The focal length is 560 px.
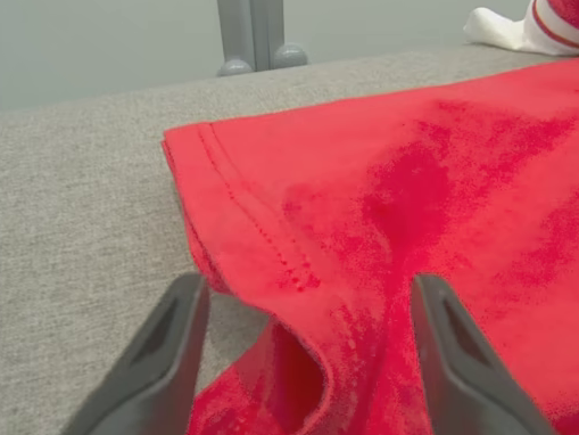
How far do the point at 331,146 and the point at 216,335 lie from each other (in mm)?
78

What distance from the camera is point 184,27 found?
57.2 centimetres

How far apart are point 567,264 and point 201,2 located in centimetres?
49.2

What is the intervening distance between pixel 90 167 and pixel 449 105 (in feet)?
0.46

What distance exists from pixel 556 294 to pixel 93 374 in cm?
12.8

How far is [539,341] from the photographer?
139 millimetres

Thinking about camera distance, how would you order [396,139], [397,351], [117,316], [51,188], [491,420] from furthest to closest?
[51,188]
[396,139]
[117,316]
[397,351]
[491,420]

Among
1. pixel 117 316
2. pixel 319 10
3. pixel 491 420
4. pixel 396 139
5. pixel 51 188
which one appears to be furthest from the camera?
pixel 319 10

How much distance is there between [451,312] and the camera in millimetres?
93

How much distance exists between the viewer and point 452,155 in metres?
0.18

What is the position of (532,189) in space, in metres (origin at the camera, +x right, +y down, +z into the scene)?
(0.079, -0.009, 0.179)

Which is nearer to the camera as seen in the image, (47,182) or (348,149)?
(348,149)

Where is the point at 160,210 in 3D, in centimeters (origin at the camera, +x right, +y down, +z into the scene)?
(-4.5, -0.3, 19.7)

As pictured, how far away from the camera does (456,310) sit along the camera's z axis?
0.09m

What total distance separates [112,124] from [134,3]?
33.5 centimetres

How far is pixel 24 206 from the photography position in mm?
203

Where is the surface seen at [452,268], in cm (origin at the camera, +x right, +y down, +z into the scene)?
(4.7, 1.4, 15.7)

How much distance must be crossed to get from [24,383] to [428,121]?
5.80 inches

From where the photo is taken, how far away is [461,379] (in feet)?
0.26

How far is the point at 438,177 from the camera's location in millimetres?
179

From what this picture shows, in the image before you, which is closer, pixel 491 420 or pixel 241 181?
pixel 491 420

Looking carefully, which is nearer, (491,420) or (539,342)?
(491,420)

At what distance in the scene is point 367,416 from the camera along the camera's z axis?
0.392 ft
